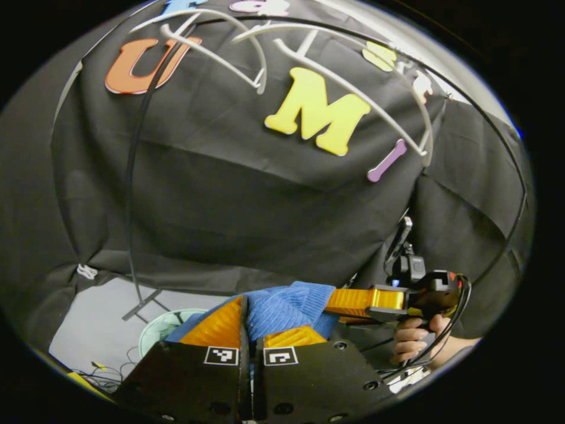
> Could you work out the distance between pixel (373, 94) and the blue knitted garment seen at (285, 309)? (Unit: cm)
~81.1 cm
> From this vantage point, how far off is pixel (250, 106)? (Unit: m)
Somewhere near 0.464 m.
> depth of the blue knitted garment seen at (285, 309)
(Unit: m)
Somewhere near 0.104 m.
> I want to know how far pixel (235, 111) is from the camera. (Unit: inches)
18.1 in.
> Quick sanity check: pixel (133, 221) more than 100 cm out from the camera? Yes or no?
no
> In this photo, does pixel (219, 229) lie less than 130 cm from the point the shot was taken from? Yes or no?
yes
